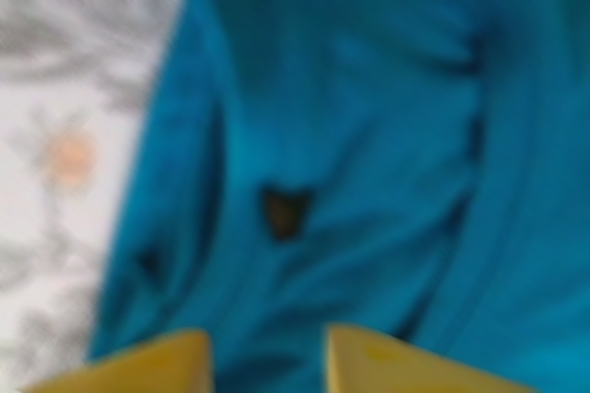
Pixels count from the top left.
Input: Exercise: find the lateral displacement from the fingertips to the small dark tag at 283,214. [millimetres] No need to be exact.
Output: right 5 millimetres
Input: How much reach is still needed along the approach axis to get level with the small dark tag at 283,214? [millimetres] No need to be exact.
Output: 66 millimetres
